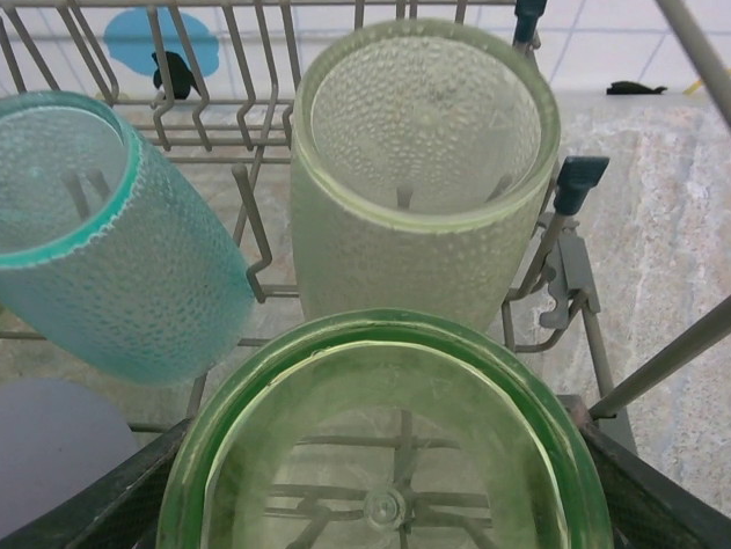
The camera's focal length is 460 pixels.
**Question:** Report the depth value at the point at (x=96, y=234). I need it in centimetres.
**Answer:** 11.1

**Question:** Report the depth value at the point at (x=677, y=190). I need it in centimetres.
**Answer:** 29.4

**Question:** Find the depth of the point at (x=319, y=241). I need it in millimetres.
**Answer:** 105

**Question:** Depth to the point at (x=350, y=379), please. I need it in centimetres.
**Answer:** 7.5

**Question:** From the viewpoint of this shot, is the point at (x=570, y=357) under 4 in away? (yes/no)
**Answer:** no

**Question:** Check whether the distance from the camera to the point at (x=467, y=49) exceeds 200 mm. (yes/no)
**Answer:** no

